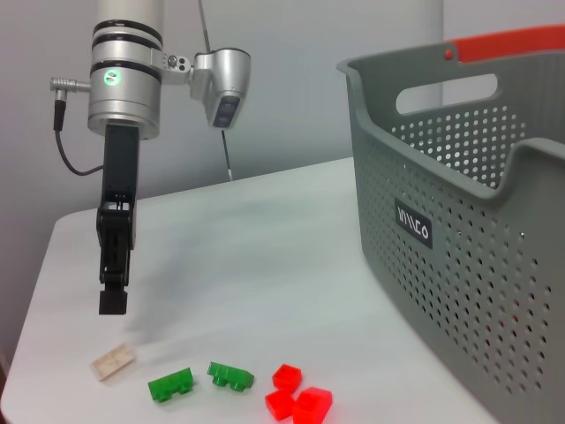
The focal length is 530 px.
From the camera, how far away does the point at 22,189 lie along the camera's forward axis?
0.75 metres

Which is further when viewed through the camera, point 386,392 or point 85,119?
point 85,119

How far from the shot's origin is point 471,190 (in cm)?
28.4

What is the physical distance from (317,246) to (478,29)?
42.5cm

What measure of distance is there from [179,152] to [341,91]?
262 mm

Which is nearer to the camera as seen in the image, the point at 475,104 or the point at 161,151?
the point at 475,104

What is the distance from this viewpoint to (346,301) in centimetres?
47.7

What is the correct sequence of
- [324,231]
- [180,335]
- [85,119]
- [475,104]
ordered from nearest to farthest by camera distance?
1. [180,335]
2. [475,104]
3. [324,231]
4. [85,119]

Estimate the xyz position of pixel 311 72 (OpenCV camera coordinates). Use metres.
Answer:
(0.035, -0.210, 0.800)

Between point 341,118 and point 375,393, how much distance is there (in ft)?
1.77

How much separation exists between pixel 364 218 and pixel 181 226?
0.26 metres

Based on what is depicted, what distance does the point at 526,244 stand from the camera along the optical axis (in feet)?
0.86

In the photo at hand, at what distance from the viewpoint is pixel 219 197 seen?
0.73 meters

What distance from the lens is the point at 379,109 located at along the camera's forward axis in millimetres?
517

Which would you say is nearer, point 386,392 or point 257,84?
point 386,392

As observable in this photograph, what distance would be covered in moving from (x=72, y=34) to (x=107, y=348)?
1.435 feet

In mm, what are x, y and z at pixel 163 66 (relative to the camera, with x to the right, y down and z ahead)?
(-105, -125, 456)

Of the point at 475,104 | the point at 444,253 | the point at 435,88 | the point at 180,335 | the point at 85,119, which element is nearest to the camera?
the point at 444,253

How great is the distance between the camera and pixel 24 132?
725mm

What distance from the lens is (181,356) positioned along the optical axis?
438mm

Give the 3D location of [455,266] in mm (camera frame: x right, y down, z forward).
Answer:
(104, 33, 333)

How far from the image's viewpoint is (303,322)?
0.46 metres

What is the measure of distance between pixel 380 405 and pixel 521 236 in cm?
16.3
